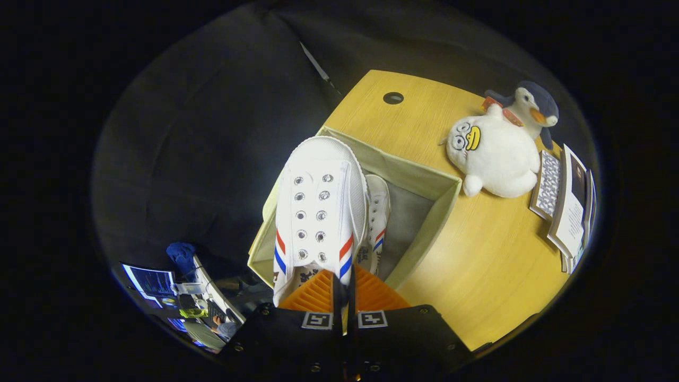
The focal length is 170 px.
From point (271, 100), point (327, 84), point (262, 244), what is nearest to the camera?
point (262, 244)

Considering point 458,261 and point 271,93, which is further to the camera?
point 271,93

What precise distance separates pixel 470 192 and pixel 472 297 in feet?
0.833

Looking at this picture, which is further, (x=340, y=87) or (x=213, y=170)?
(x=340, y=87)

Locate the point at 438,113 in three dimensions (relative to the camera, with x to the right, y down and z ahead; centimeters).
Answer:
(23.6, -24.4, 34.1)

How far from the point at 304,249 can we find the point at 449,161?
1.127 feet

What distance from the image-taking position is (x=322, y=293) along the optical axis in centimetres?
9.5

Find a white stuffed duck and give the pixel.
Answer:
[496, 154]

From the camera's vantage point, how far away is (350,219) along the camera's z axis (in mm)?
120

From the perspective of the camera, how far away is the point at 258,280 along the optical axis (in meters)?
0.770

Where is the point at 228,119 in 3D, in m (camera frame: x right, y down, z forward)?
(-0.469, -0.363, 0.518)

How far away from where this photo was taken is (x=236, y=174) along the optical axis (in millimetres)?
678

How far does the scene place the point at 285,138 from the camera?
768 millimetres

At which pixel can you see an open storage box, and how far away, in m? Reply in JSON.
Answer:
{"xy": [424, 212], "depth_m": 0.305}

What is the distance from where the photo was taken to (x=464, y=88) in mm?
319

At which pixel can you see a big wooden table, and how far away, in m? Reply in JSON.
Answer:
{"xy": [477, 265], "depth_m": 0.246}

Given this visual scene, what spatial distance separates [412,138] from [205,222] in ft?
3.079

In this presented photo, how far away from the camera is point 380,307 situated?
0.255 feet

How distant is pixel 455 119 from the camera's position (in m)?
0.323

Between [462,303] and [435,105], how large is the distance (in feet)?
1.785

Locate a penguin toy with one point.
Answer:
[533, 109]
